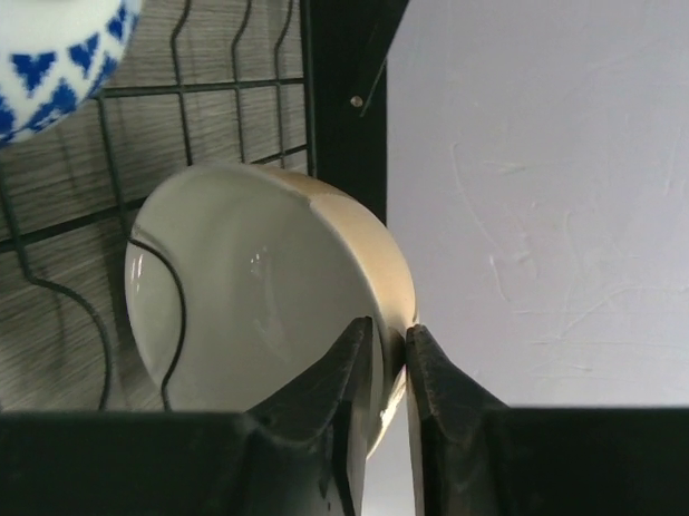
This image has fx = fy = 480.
If the blue-patterned bowl at (26, 55) were picked up and set down at the white bowl at (285, 259), it would have traveled across the image to the right.
Vertical direction of the white bowl at (285, 259) from the blue-patterned bowl at (26, 55) in the frame: down
toward the blue-patterned bowl at (26, 55), the camera-relative depth direction for the white bowl at (285, 259): closer
